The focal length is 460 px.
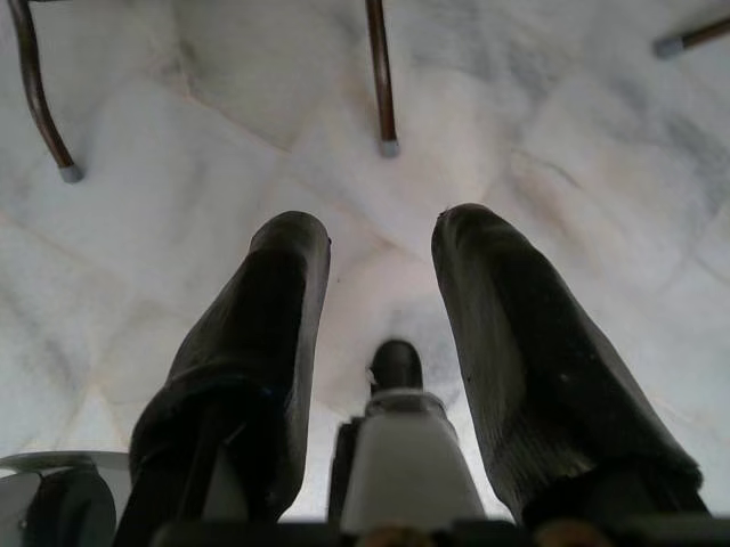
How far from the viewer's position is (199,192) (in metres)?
0.669

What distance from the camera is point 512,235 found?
0.081 metres

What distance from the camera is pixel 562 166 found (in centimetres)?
65.3

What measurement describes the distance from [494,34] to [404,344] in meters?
0.468

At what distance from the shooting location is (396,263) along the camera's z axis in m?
0.654

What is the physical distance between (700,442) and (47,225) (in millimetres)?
995

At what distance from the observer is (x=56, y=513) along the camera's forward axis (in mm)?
295

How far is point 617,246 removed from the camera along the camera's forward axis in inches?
25.56

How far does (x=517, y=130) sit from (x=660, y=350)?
0.375 meters

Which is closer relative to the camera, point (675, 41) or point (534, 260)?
point (534, 260)

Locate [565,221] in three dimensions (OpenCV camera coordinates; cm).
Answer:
(29.3, -6.7, 65.2)

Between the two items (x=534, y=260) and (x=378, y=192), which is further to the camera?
(x=378, y=192)

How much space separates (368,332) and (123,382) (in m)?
0.366

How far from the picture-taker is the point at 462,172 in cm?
65.6

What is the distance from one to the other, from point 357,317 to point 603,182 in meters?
0.402

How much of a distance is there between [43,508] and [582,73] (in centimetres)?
77.0

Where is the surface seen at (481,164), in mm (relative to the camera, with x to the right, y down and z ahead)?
(174, -148, 656)

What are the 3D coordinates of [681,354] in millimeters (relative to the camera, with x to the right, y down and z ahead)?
(457, 123, 644)

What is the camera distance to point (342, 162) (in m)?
0.660

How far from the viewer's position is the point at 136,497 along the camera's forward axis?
0.209 ft
